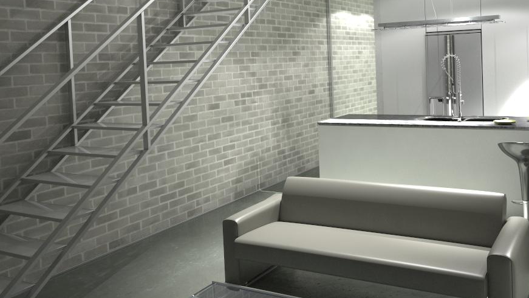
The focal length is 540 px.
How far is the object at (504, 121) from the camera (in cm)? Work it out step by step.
Edges: (493, 121), (515, 121)
Actual size ≈ 22.5 cm
Size in the image = 515 - 493 = 22 px
Distance from the camera = focal length · actual size / size in the image = 540 · 22.5 / 22 = 552.3 cm
